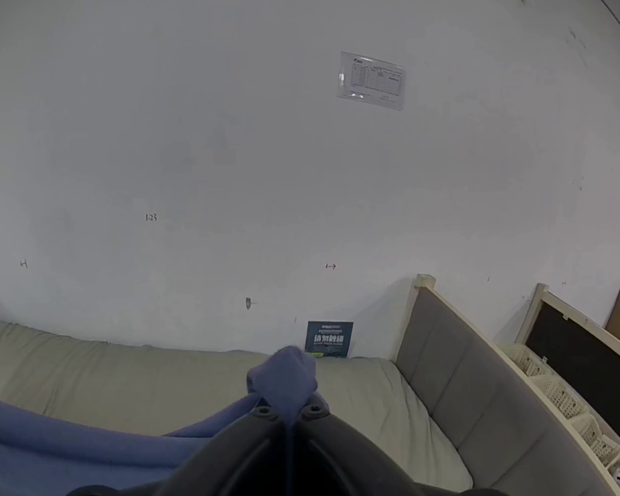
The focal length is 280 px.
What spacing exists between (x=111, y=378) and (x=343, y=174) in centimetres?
99.5

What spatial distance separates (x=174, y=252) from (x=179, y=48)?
0.684 m

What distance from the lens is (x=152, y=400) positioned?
64.6 centimetres

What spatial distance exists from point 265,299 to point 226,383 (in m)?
0.322

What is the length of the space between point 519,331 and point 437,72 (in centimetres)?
134.8

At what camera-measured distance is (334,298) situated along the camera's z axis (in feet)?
3.322

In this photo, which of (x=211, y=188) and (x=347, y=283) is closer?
(x=211, y=188)

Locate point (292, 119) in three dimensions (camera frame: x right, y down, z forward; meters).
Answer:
(-0.049, -0.399, 0.824)

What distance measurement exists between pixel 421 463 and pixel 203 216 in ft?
3.116

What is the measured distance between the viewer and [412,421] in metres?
0.678

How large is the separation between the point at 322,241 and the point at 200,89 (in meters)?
0.635

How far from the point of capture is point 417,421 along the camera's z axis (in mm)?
675

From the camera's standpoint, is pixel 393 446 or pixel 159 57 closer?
pixel 393 446

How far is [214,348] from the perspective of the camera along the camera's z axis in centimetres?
99.6

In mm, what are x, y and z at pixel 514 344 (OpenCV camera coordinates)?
(1169, 509, 1273)

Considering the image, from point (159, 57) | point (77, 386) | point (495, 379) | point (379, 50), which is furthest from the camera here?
point (379, 50)

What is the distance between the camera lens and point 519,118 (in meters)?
0.908

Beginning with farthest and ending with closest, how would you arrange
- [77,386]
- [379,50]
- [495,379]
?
[379,50]
[77,386]
[495,379]

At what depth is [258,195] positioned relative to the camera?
87.3 cm

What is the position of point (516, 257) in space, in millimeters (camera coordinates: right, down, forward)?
(962, 20, 1096)

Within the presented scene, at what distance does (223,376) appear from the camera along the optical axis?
828 millimetres

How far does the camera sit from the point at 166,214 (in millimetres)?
839
